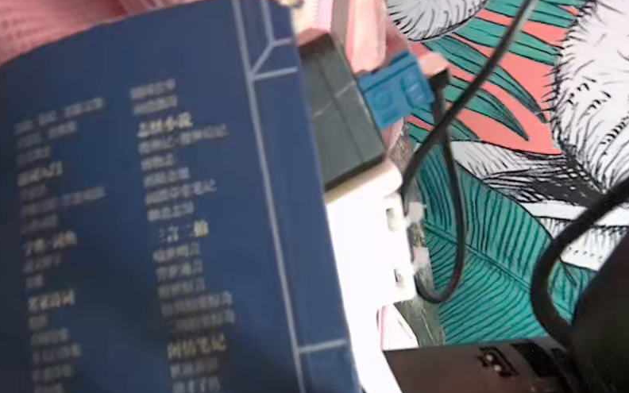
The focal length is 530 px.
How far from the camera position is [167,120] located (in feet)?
0.346

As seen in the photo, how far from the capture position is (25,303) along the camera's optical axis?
0.105m

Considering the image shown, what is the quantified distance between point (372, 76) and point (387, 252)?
0.134 ft

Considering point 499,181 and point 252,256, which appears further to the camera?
point 499,181

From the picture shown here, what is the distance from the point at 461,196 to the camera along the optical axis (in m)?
0.748

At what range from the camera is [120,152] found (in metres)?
0.106

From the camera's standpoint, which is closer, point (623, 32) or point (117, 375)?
point (117, 375)

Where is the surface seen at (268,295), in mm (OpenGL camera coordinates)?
(-9, -17, -101)

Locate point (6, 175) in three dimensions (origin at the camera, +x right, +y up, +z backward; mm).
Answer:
(-66, 4, -109)

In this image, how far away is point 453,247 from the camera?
2.484 ft

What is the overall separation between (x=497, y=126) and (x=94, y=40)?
0.686 m

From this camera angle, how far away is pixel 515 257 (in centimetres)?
72.6

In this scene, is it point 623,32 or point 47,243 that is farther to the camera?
point 623,32

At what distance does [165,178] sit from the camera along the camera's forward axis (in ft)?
0.342

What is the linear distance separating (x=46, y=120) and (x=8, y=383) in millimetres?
51

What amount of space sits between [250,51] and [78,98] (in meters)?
0.038

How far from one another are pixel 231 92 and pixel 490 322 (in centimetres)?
70.3

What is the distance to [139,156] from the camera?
4.13 inches

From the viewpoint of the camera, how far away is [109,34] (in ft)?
0.359

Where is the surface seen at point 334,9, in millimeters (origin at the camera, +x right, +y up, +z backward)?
(10, 100, -302)

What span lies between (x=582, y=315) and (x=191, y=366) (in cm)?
10.4
